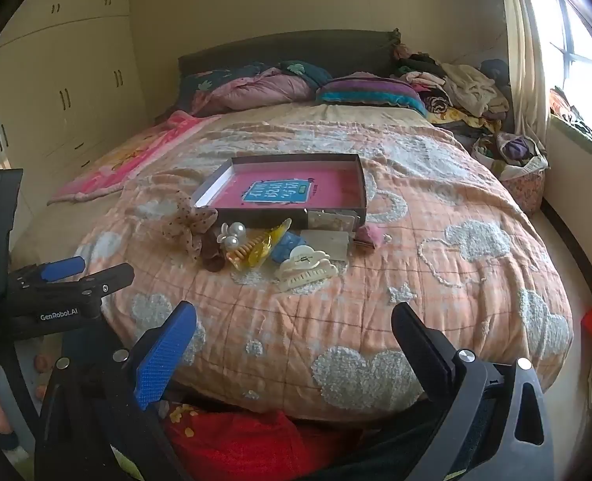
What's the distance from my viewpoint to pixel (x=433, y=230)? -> 33.2 cm.
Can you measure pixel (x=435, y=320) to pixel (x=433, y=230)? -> 15.5 cm.
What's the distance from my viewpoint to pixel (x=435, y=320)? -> 23.4 cm.
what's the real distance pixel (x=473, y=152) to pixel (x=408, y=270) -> 151.9 cm.
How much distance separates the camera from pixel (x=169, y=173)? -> 59.5 cm.
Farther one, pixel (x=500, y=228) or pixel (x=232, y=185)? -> Pixel (x=232, y=185).
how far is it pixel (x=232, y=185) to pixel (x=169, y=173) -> 25.2 cm.
